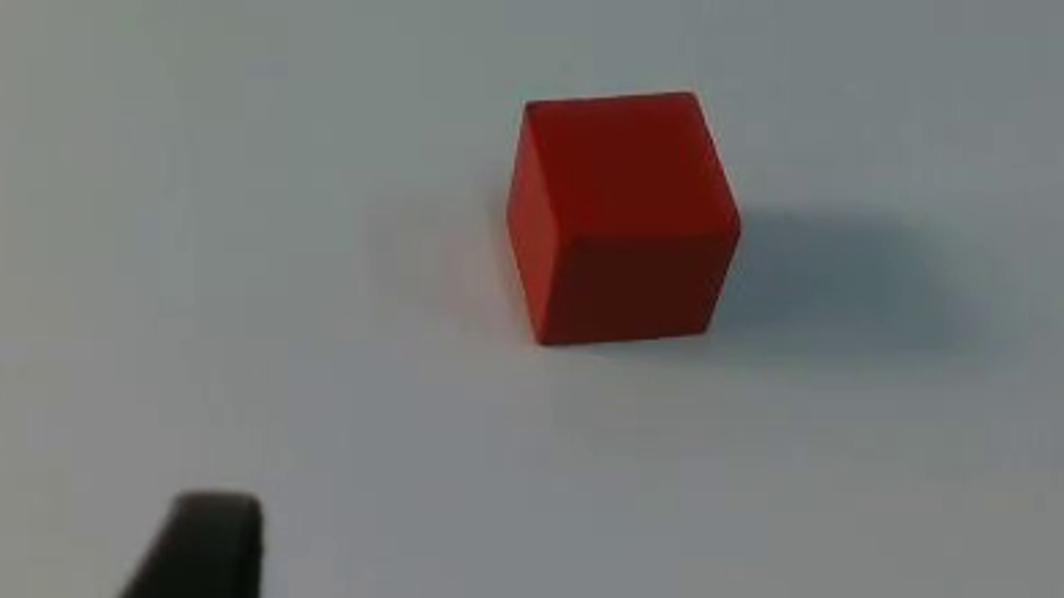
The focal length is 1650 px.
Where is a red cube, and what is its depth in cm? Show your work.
Pixel: (627, 210)
Edge pixels: (615, 96), (630, 337)
Span in the image = sqrt((630 - 615)^2 + (337 - 96)^2) = 241 px
True span: about 6.8 cm
Depth = focal length * true span / span in the image = 1650 * 6.8 / 241 = 46.6 cm
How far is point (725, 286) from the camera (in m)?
0.49
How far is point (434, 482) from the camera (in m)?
0.44
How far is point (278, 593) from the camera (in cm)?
42.0
